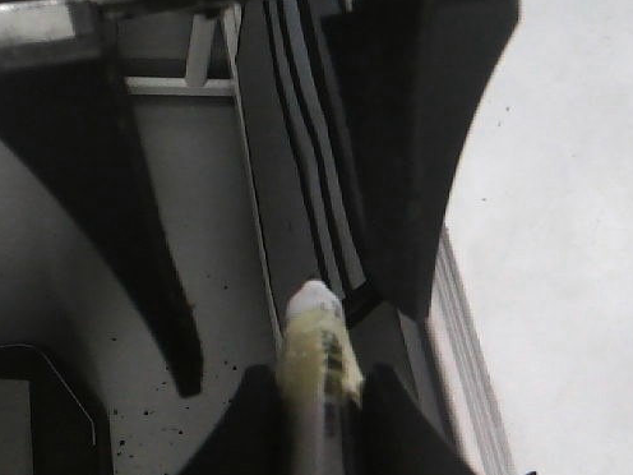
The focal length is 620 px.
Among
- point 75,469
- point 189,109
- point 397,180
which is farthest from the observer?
point 189,109

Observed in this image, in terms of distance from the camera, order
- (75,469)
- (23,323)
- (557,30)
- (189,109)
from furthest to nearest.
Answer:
(189,109) > (23,323) > (75,469) > (557,30)

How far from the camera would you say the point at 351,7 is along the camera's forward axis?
0.129m

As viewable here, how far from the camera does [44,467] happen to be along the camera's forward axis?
838 mm

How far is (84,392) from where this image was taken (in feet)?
3.498

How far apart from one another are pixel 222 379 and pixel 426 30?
1.049 metres

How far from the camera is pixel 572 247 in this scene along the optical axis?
10.12 inches

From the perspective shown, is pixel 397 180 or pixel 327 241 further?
pixel 327 241

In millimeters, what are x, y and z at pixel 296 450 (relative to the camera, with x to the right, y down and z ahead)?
(-3, 32, 93)

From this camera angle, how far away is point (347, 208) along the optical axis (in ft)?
1.358

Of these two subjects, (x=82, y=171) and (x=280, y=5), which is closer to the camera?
(x=82, y=171)

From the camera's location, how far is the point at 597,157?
0.260m

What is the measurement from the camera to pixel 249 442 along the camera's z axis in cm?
8.6

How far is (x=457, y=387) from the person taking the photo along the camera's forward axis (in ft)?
0.863

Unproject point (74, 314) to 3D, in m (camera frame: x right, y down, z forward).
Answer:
(-0.430, 0.137, 1.122)

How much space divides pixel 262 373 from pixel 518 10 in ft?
0.259

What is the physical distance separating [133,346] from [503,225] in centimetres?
95.7

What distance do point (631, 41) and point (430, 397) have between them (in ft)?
0.570

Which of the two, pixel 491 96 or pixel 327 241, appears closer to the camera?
pixel 491 96

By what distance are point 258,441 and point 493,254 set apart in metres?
0.207

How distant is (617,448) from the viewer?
0.764 ft

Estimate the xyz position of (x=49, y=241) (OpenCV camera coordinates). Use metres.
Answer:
(-0.489, 0.008, 1.159)

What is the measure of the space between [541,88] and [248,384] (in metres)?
0.225
